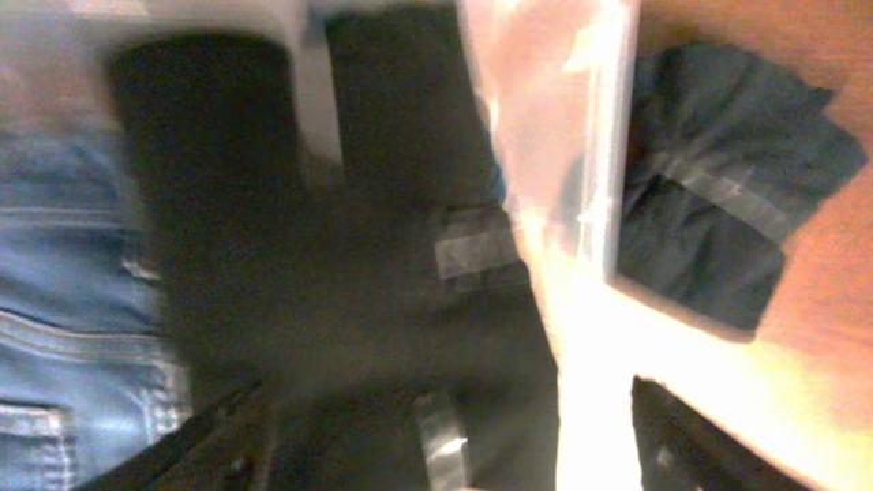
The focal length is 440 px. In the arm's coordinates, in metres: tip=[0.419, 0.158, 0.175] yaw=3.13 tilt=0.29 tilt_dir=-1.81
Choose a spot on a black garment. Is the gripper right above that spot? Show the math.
Black garment: pixel (746, 156)
Where the gripper would land: (422, 331)
Error right in the image ~ 0.189 m
Error up in the image ~ 0.062 m
Image right, in the arm's axes = (cos(yaw), sin(yaw)) = (cos(3.13), sin(3.13)) = (-1.000, 0.012)
Image up, in the arm's axes = (-sin(yaw), cos(yaw)) = (-0.012, -1.000)
Move = error right * image right + error up * image up = 0.189 * (-1.000, 0.012) + 0.062 * (-0.012, -1.000) = (-0.190, -0.060) m
Goal = tip + move = (0.419, 0.158) + (-0.190, -0.060) = (0.229, 0.098) m
Length of the move = sqrt((-0.190)**2 + (-0.060)**2) = 0.199 m
Lined up (within 0.02 m)? 0.199 >= 0.02, so no
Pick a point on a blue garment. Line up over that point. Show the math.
Blue garment: pixel (92, 374)
Where the gripper would land: (422, 331)
Error right in the image ~ -0.124 m
Error up in the image ~ -0.025 m
Image right, in the arm's axes = (cos(yaw), sin(yaw)) = (cos(3.13), sin(3.13)) = (-1.000, 0.012)
Image up, in the arm's axes = (-sin(yaw), cos(yaw)) = (-0.012, -1.000)
Move = error right * image right + error up * image up = -0.124 * (-1.000, 0.012) + (-0.025) * (-0.012, -1.000) = (0.124, 0.024) m
Goal = tip + move = (0.419, 0.158) + (0.124, 0.024) = (0.543, 0.182) m
Length of the move = sqrt(0.124**2 + 0.024**2) = 0.126 m
Already lined up (within 0.02 m)? 0.126 >= 0.02, so no
